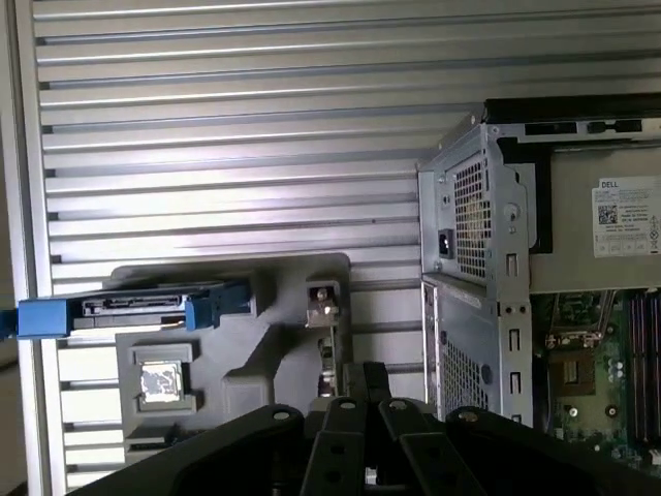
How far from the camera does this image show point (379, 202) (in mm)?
373

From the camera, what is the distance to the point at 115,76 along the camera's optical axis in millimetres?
369

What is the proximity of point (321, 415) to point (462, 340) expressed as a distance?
6.63 inches

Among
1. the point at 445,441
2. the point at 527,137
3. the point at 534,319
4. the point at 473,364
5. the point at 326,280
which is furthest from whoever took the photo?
the point at 534,319

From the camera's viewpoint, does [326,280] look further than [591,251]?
Yes

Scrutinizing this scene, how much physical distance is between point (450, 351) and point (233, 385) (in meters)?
0.151

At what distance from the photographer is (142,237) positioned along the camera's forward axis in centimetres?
37.5

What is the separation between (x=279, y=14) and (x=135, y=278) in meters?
0.272

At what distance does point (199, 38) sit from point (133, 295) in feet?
0.844

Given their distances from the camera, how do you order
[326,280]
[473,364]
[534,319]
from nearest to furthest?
[473,364] < [326,280] < [534,319]

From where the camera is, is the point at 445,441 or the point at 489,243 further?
the point at 489,243

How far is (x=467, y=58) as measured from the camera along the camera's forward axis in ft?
1.201

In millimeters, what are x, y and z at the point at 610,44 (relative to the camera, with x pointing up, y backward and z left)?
(187, -363, -252)

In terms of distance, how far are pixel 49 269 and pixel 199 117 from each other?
0.654 ft

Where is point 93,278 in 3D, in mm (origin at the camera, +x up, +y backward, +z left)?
(-24, -377, 222)

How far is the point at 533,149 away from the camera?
20.6 cm

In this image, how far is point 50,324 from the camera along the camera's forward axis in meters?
0.217

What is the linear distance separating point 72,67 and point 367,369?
39.2 cm

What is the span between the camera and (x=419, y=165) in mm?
353

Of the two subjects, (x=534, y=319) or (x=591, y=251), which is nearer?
(x=591, y=251)

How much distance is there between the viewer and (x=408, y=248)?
0.375m

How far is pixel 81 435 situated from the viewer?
382 mm

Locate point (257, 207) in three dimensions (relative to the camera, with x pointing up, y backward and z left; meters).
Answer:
(0.041, -0.374, 0.067)
